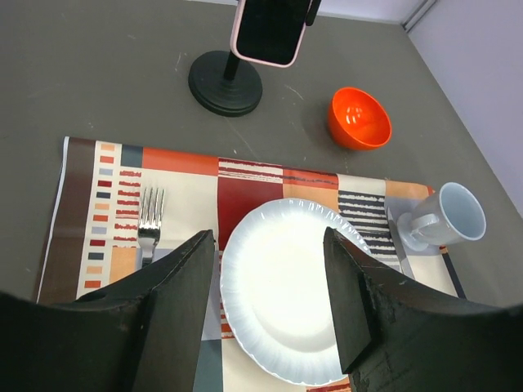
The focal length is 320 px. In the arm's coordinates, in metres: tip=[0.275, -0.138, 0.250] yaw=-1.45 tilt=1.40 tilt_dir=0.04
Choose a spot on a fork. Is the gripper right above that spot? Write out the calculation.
Fork: pixel (151, 204)
Where the gripper would land: (186, 313)
Offset right in the image: about -0.055 m
Offset up in the image: about 0.116 m
Image right, in the arm's axes = (cos(yaw), sin(yaw)) = (cos(-1.45), sin(-1.45)) = (0.121, -0.993)
Image up, in the arm's axes = (-sin(yaw), cos(yaw)) = (0.993, 0.121)
Move = offset right * image right + offset up * image up = -0.055 * (0.121, -0.993) + 0.116 * (0.993, 0.121) = (0.109, 0.069) m
New position = tip + move = (0.275, -0.138) + (0.109, 0.069) = (0.384, -0.069) m
Distance to move = sqrt(0.109^2 + 0.069^2) = 0.129 m
Lined up (within 0.02 m)? 0.129 >= 0.02, so no
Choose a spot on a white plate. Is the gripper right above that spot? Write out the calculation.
White plate: pixel (273, 281)
Where the gripper would land: (186, 313)
Offset right in the image: about 0.095 m
Offset up in the image: about 0.041 m
Image right, in the arm's axes = (cos(yaw), sin(yaw)) = (cos(-1.45), sin(-1.45)) = (0.121, -0.993)
Image up, in the arm's axes = (-sin(yaw), cos(yaw)) = (0.993, 0.121)
Move = offset right * image right + offset up * image up = 0.095 * (0.121, -0.993) + 0.041 * (0.993, 0.121) = (0.052, -0.089) m
New position = tip + move = (0.275, -0.138) + (0.052, -0.089) = (0.327, -0.227) m
Distance to move = sqrt(0.052^2 + (-0.089)^2) = 0.103 m
Lined up (within 0.02 m)? 0.103 >= 0.02, so no
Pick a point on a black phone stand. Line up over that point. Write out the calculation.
Black phone stand: pixel (225, 86)
Where the gripper would land: (186, 313)
Offset right in the image: about 0.014 m
Offset up in the image: about 0.320 m
Image right, in the arm's axes = (cos(yaw), sin(yaw)) = (cos(-1.45), sin(-1.45)) = (0.121, -0.993)
Image up, in the arm's axes = (-sin(yaw), cos(yaw)) = (0.993, 0.121)
Move = offset right * image right + offset up * image up = 0.014 * (0.121, -0.993) + 0.320 * (0.993, 0.121) = (0.319, 0.025) m
New position = tip + move = (0.275, -0.138) + (0.319, 0.025) = (0.594, -0.113) m
Distance to move = sqrt(0.319^2 + 0.025^2) = 0.320 m
Already lined up (within 0.02 m)? 0.320 >= 0.02, so no
